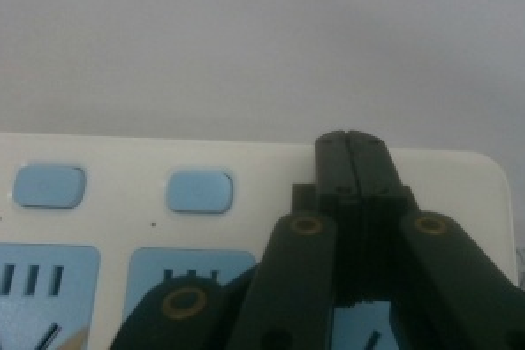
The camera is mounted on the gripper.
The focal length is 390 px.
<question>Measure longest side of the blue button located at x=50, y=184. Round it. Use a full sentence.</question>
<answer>The true length of the blue button located at x=50, y=184, not its pixel size, is 2 centimetres.</answer>
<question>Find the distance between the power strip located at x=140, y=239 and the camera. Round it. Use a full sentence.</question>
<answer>From the lens, the power strip located at x=140, y=239 is about 11 centimetres away.</answer>
